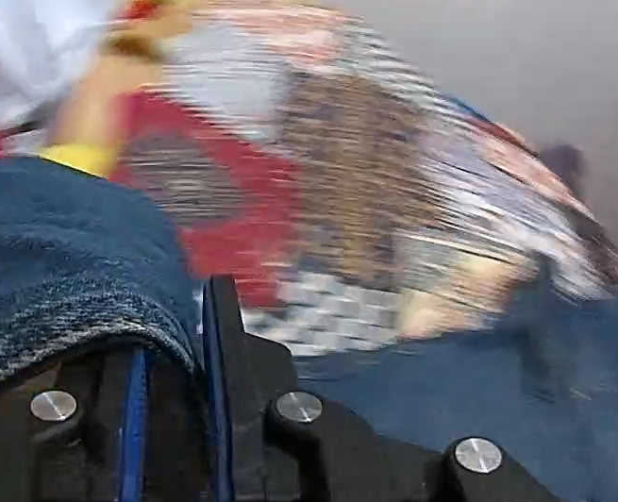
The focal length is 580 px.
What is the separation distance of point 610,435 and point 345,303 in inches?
9.88

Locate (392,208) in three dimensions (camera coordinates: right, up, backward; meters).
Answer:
(0.076, 0.037, -0.516)

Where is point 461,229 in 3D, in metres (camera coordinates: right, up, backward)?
(0.138, 0.015, -0.510)

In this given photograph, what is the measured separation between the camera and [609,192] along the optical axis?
6.487ft

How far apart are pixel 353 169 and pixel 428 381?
25.4cm

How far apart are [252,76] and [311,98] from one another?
0.071m

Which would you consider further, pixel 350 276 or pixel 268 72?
pixel 268 72

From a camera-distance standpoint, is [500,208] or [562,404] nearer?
[562,404]

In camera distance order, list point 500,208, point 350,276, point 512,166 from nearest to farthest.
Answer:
point 350,276
point 500,208
point 512,166

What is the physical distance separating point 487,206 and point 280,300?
259 mm

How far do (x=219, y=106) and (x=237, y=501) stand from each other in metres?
0.509

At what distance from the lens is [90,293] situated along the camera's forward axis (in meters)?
0.103

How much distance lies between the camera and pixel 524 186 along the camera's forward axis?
2.218 feet

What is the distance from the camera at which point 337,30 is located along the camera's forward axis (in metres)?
0.726

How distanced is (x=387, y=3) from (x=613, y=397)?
131.6 cm

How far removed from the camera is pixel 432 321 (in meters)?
0.436

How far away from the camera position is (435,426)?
0.352 metres

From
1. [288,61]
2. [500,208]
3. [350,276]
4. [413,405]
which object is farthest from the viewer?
[288,61]

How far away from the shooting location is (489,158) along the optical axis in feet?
2.434

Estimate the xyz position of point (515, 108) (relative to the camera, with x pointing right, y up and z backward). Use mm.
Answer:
(671, 416, -1725)

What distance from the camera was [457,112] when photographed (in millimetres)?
778

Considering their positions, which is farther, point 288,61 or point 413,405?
point 288,61

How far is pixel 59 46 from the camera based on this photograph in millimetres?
659
